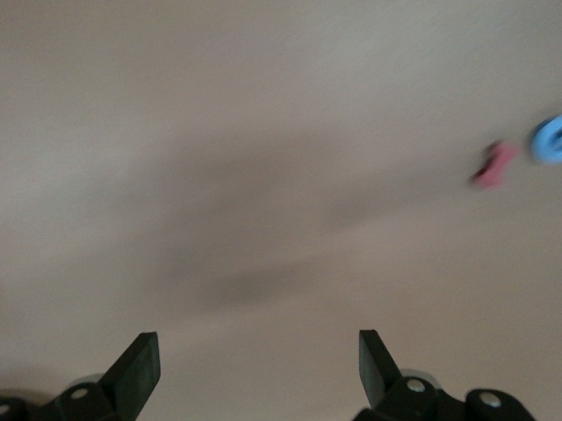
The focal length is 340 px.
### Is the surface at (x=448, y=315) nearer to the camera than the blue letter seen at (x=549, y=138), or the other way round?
the blue letter seen at (x=549, y=138)

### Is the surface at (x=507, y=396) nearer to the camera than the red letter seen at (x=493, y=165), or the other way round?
the surface at (x=507, y=396)

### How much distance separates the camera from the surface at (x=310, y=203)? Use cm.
27.4 centimeters

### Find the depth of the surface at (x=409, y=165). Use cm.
26.1 centimeters

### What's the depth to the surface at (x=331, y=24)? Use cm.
23.6 centimeters

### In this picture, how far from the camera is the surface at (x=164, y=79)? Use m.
0.252 meters

